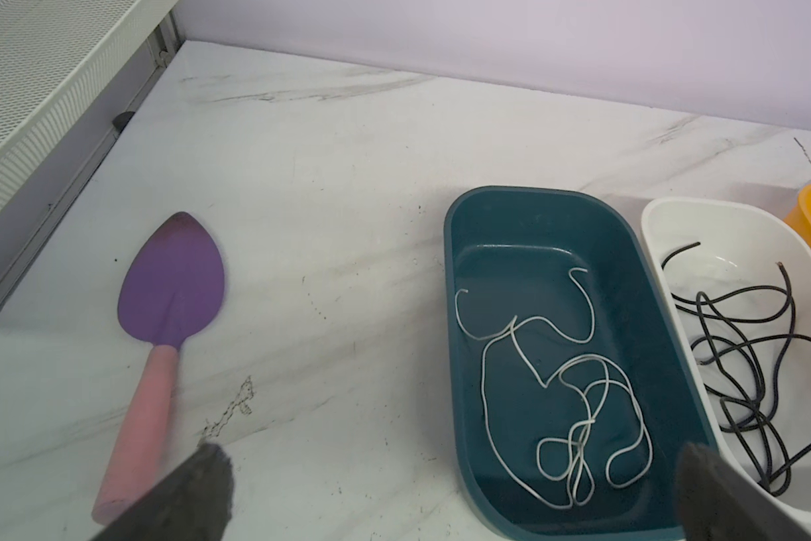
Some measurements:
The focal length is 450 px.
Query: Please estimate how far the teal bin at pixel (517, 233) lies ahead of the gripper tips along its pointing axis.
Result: approx. 0.303m
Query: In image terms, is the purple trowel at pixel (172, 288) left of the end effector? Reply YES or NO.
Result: YES
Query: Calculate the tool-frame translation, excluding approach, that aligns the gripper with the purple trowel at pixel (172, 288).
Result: 0.215m to the left, 0.110m down
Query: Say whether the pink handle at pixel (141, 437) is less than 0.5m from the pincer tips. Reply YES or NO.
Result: YES
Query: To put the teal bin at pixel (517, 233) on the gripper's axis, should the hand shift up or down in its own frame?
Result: down
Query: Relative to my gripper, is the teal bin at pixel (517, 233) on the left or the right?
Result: right
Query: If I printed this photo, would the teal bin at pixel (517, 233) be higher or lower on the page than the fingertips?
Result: higher
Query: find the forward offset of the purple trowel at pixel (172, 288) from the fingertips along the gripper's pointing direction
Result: approx. 0.224m
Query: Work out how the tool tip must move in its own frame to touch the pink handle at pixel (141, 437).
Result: 0.182m to the left, 0.136m down, 0.120m forward
